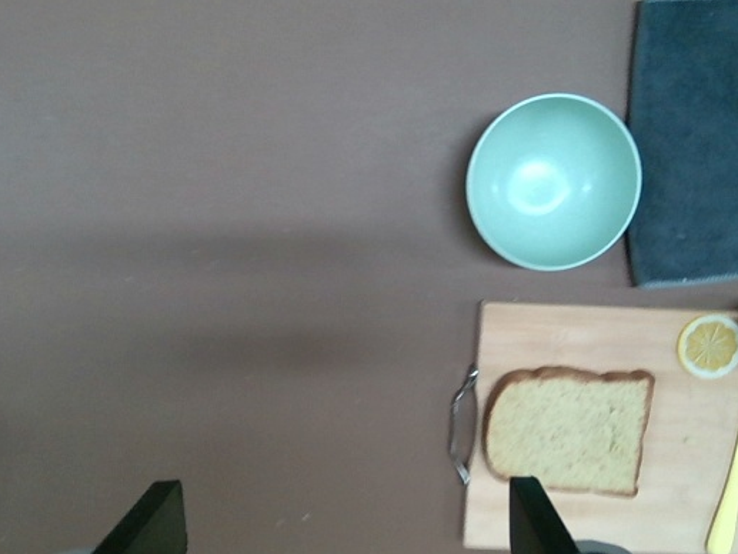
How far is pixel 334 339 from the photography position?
1.628 feet

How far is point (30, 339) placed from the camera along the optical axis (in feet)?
1.66

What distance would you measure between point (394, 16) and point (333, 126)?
101mm

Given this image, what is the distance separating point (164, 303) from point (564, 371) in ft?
1.18

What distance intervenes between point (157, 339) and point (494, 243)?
308mm

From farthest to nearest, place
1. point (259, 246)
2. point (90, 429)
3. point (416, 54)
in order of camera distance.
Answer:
1. point (90, 429)
2. point (259, 246)
3. point (416, 54)

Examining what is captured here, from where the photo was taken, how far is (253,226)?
482 mm

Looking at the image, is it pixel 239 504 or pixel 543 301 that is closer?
pixel 543 301

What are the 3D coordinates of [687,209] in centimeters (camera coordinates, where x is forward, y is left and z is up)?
(46.6, -27.4, 5.8)

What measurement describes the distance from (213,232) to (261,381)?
0.14m

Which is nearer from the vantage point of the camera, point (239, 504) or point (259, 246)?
point (259, 246)

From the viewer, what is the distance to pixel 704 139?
45.5 cm

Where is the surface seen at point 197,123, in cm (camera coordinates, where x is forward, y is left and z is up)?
(47.0, 14.4, 12.9)

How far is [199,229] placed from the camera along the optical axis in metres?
0.48

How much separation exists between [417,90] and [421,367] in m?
0.24

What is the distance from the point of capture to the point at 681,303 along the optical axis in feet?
1.59

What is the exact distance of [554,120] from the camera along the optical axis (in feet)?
1.43

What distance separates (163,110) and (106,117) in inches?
1.94

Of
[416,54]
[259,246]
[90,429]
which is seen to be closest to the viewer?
[416,54]

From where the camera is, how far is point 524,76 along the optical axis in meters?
0.46

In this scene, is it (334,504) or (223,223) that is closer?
(223,223)

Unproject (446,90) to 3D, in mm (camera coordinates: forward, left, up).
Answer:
(460, -64, 155)

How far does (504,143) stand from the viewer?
0.44m
